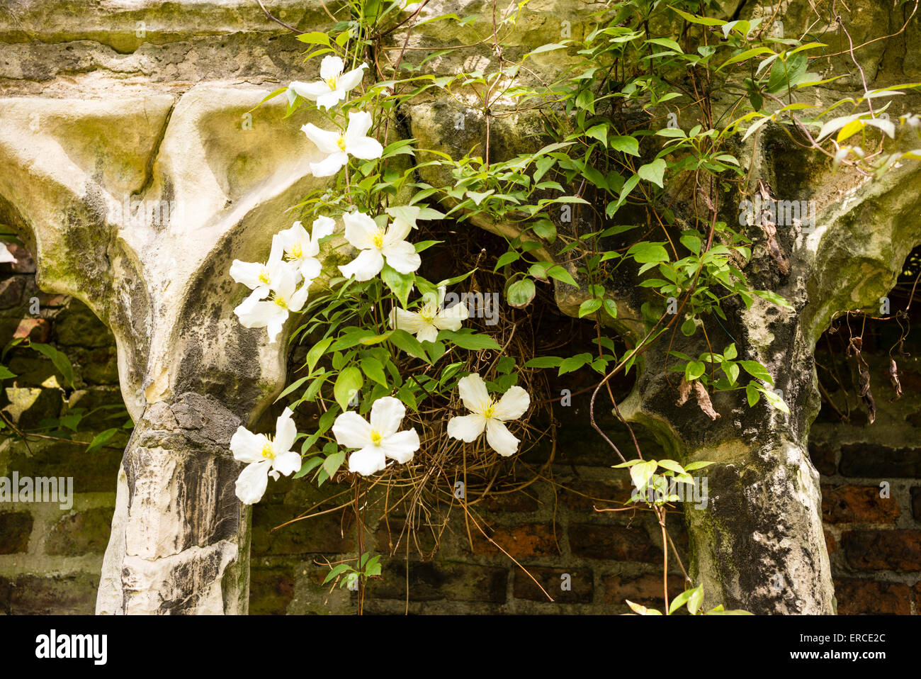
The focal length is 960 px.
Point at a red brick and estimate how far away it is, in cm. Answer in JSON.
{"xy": [441, 582], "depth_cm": 150.4}
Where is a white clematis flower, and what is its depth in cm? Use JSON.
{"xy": [264, 457], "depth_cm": 101.2}
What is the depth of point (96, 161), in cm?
113.8
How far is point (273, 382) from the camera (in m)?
1.108
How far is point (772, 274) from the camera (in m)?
1.073
